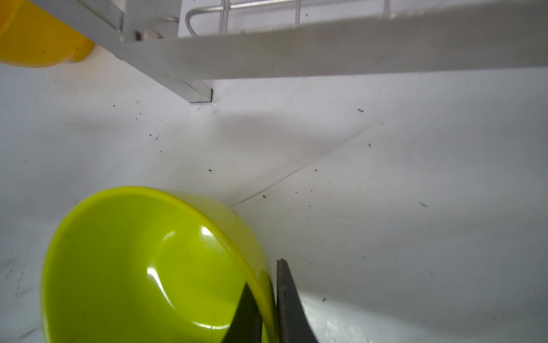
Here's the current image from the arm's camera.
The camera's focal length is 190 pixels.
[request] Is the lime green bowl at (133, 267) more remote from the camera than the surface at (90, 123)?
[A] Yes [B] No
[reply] [B] No
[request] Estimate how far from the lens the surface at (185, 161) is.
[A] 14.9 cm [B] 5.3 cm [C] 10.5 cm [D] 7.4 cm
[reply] [A] 14.9 cm
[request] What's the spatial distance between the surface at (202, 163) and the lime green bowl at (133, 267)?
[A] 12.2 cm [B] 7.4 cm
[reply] [B] 7.4 cm
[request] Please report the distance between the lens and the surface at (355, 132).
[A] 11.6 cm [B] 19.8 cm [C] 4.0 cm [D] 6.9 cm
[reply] [A] 11.6 cm
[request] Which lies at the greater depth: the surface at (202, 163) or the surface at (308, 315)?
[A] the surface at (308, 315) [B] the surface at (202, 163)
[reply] [B] the surface at (202, 163)
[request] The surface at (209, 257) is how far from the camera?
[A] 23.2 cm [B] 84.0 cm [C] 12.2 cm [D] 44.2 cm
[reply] [C] 12.2 cm
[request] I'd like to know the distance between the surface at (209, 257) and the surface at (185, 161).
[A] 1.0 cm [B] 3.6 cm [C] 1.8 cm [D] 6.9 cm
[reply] [D] 6.9 cm
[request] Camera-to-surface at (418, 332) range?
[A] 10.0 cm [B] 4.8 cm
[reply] [A] 10.0 cm
